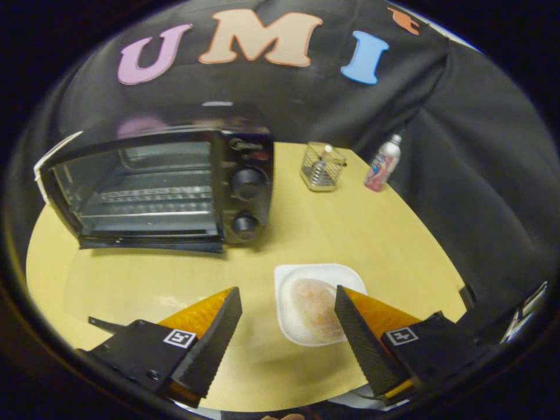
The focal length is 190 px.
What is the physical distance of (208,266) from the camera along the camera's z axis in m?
0.256

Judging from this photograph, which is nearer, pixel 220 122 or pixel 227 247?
pixel 220 122

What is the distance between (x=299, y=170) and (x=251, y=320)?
16.95 inches

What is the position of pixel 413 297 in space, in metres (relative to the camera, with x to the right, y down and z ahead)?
(0.233, 0.175, 0.242)

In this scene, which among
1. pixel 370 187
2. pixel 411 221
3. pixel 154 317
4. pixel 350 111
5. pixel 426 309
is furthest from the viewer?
pixel 350 111

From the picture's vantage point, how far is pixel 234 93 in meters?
0.501

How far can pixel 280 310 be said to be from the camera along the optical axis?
0.701ft

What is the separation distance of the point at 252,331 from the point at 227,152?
0.769 feet

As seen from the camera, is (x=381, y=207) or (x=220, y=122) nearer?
(x=220, y=122)

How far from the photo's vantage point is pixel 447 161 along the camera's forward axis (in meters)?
0.537

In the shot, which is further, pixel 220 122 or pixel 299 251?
pixel 299 251

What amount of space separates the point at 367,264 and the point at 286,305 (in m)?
0.165

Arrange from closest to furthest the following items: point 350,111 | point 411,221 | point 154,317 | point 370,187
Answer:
point 154,317 → point 411,221 → point 370,187 → point 350,111

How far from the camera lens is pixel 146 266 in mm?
231

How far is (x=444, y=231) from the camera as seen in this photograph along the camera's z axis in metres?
0.582

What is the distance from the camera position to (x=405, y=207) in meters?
0.453

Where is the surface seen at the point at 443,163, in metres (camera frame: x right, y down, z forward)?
(0.675, -0.239, 0.560)

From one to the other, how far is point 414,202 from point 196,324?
93.4 centimetres

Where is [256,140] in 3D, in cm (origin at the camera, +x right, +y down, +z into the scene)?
(-2.3, -7.4, 16.6)

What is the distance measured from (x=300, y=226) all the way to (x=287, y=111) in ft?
1.623

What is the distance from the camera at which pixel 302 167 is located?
47.6cm

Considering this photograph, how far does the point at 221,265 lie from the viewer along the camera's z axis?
10.28 inches

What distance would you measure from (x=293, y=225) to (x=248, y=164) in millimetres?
193
